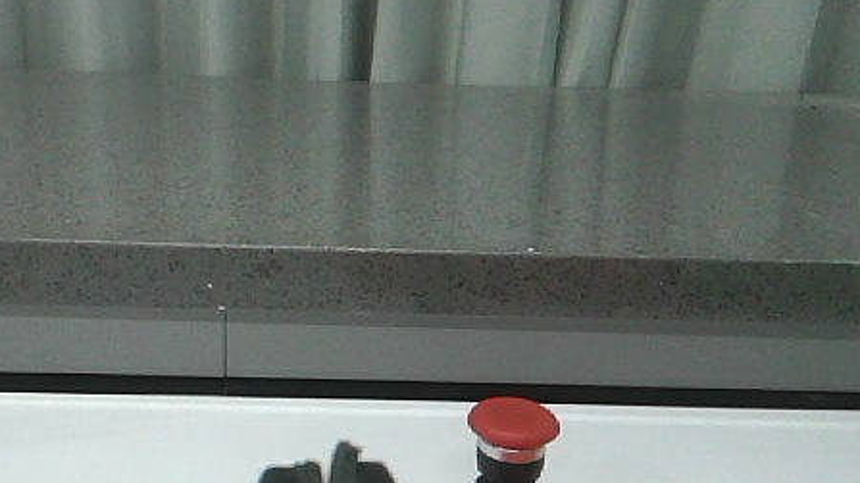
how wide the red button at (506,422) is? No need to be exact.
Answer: 4 cm
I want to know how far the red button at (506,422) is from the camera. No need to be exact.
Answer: 41 cm
